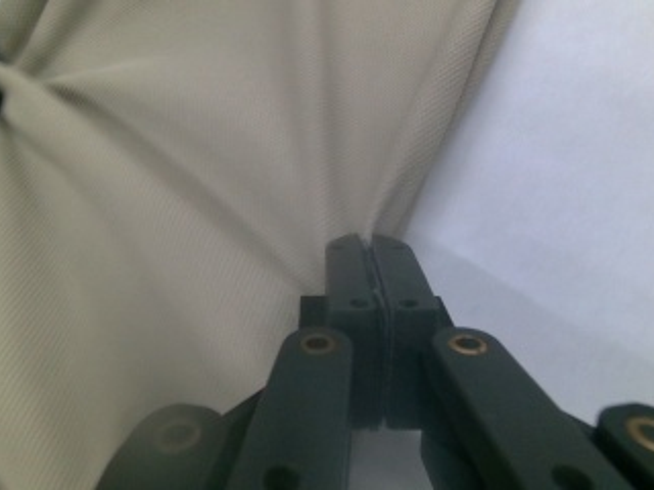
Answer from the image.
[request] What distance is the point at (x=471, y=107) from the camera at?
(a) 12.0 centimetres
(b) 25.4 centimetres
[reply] a
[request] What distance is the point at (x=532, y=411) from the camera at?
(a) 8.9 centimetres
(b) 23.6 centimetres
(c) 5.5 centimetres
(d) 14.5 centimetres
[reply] c
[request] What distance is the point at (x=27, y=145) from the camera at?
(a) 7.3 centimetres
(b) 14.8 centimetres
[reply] b
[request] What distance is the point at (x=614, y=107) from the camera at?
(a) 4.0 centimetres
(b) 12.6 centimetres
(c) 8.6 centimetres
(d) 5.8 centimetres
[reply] b
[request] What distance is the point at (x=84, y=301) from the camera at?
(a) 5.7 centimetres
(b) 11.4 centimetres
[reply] b
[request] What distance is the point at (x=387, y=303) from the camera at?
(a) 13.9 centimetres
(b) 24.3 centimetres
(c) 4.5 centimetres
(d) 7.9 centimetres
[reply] d
